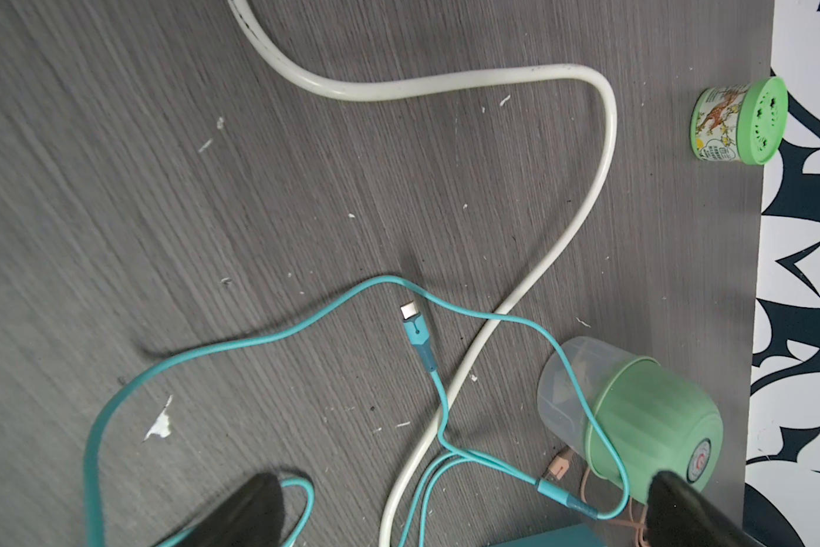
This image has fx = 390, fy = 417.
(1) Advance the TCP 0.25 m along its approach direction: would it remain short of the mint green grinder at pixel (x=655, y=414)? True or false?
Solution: False
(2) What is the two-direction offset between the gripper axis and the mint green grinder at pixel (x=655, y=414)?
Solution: Right 0.12 m and down 0.09 m
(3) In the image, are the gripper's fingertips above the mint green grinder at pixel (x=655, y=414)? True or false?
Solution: False
